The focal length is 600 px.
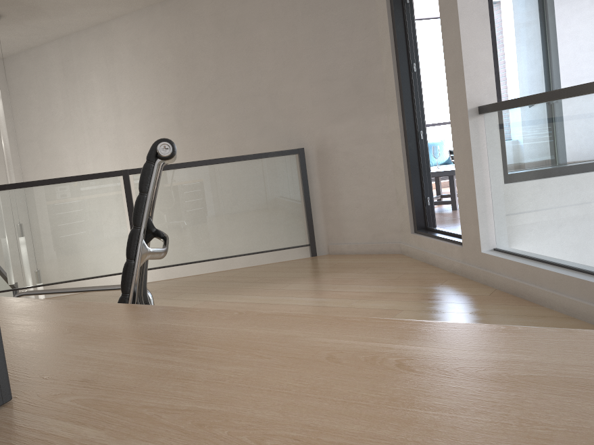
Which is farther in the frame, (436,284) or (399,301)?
(436,284)

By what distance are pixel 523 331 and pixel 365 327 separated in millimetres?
153

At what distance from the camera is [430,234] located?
4579mm

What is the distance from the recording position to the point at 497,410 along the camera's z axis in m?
0.40

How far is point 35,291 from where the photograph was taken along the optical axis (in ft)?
4.82

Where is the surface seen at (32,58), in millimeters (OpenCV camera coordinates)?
(-3359, -2087, 7533)

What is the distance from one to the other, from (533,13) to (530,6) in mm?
47

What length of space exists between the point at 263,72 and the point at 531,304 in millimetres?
3422

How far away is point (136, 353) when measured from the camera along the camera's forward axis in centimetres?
63

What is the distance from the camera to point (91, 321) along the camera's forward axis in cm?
80

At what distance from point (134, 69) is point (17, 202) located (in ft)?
7.39

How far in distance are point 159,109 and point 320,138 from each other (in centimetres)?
206

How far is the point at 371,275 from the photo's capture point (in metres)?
4.43

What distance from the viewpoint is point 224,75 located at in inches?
232

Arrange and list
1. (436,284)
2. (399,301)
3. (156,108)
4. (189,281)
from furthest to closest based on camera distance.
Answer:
(156,108) > (189,281) > (436,284) > (399,301)

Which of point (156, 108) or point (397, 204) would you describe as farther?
point (156, 108)

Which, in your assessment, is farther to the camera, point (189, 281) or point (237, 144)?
point (237, 144)

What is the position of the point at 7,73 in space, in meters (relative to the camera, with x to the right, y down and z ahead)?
(-3.84, -1.98, 7.87)

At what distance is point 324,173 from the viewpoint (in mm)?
5437

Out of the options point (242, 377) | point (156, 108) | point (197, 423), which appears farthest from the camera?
point (156, 108)

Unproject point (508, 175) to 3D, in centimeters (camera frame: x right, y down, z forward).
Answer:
(123, -28, 349)

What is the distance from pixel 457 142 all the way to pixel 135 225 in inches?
125

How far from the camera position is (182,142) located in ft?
20.8
